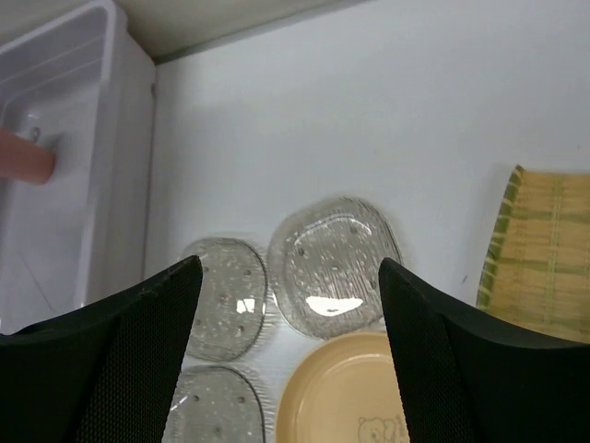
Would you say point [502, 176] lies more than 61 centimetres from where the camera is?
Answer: no
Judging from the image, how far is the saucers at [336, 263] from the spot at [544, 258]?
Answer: My estimate is 19.4 centimetres.
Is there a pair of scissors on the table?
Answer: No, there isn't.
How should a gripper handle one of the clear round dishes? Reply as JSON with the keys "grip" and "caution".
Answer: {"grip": "hold it gently by the rim", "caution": "it may be breakable, so avoid squeezing hard or dropping it"}
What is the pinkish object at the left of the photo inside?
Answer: The pinkish object is in the white plastic bin.
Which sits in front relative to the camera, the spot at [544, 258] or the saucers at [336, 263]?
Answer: I'd say the spot at [544, 258].
